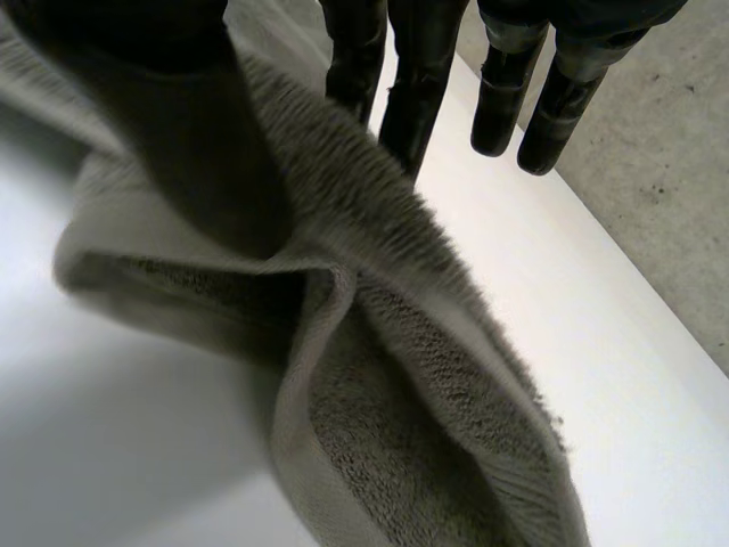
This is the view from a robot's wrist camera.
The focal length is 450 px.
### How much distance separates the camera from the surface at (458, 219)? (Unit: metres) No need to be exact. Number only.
0.38

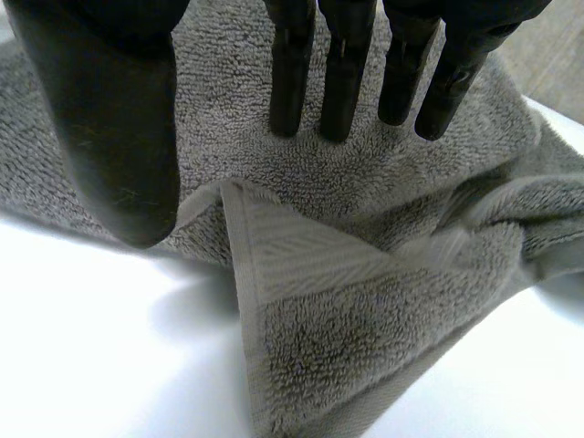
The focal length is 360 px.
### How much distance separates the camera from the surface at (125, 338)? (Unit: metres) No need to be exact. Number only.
0.20

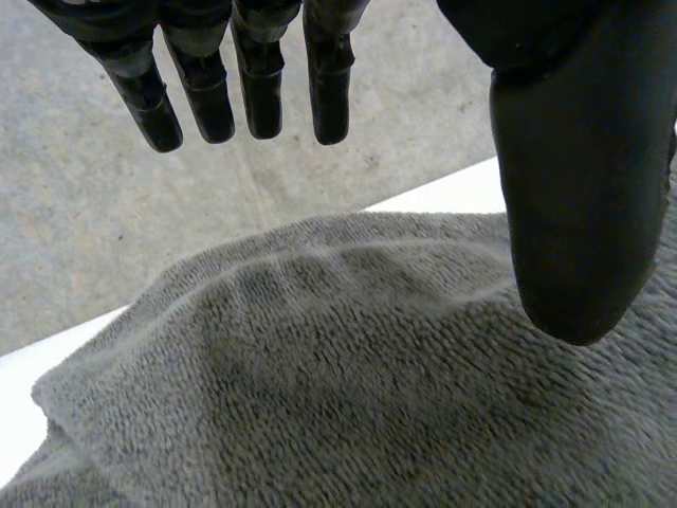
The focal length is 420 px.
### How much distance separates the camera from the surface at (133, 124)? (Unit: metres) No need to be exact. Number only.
0.60

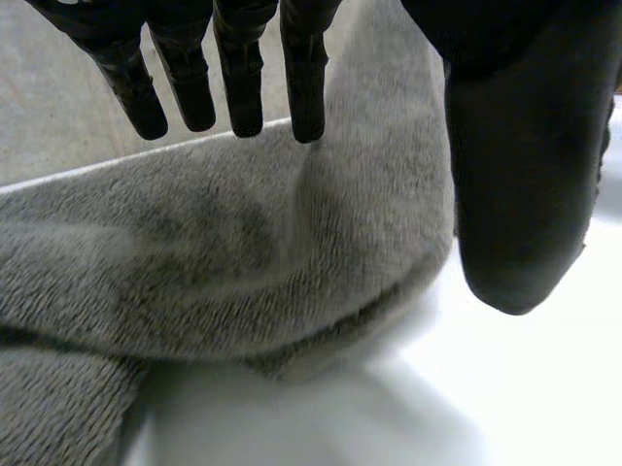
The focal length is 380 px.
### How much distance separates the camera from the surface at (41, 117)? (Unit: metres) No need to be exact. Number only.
0.59

